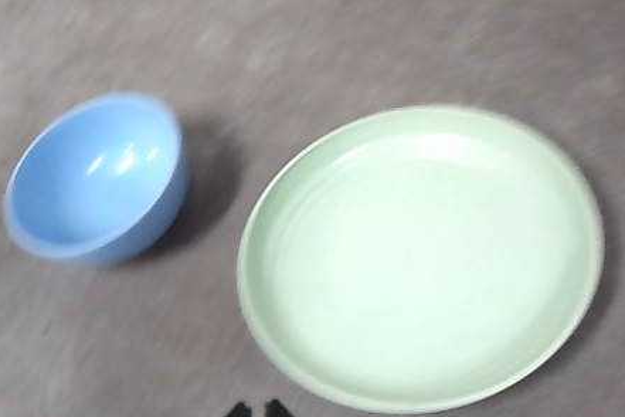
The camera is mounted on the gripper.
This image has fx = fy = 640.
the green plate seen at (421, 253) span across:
20.0 centimetres
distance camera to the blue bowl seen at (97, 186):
50.0 centimetres
